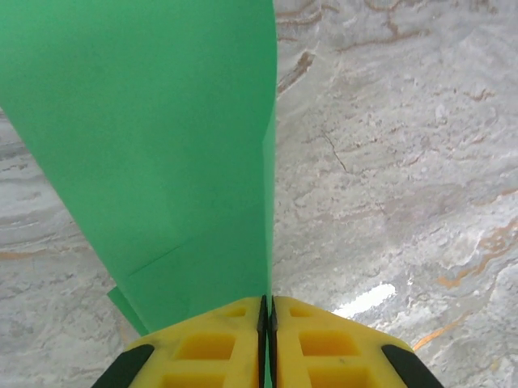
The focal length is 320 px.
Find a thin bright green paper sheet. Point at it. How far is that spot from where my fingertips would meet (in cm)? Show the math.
Where the fingertips would meet: pixel (267, 313), depth ~ 9.3 cm
Thin bright green paper sheet: pixel (139, 101), depth ~ 12.5 cm
Ahead = object depth - fingertip depth = 12.5 - 9.3 = 3.2 cm
Right of the fingertips ~ -5.0 cm
Down from the fingertips ~ -7.2 cm
Straight-line distance = sqrt(ahead**2 + right**2 + down**2) = sqrt(3.2**2 + (-5.0)**2 + (-7.2)**2) = 9.3 cm
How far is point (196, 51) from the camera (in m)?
0.130
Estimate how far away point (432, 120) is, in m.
0.146
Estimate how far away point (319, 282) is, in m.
0.134
